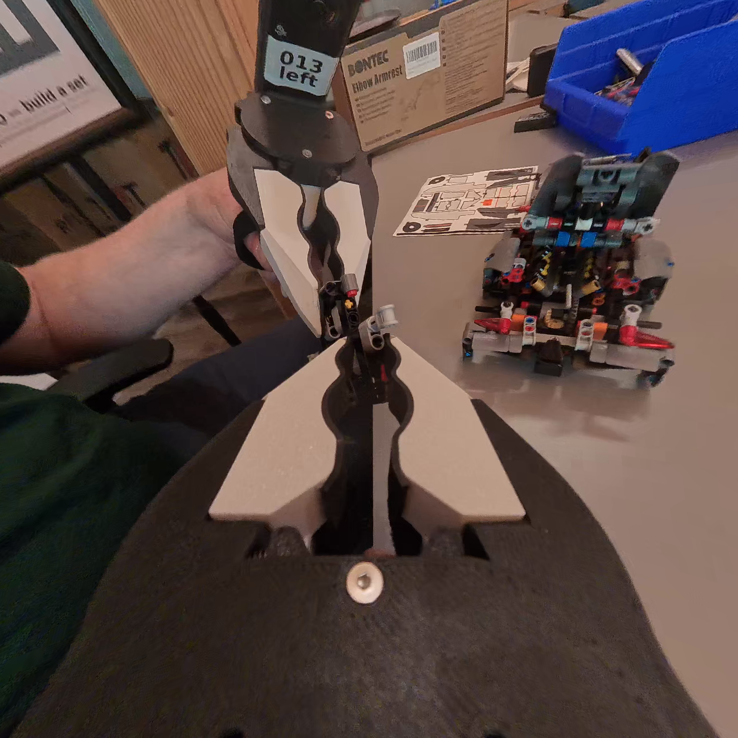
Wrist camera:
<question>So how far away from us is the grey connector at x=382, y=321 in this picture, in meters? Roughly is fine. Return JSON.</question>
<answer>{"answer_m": 0.13}</answer>
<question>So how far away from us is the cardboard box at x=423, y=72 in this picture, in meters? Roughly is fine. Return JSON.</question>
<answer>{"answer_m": 0.52}</answer>
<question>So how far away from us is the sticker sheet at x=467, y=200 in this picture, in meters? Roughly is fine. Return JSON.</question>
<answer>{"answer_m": 0.40}</answer>
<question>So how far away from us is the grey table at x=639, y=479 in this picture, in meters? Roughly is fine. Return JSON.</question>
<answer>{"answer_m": 0.17}</answer>
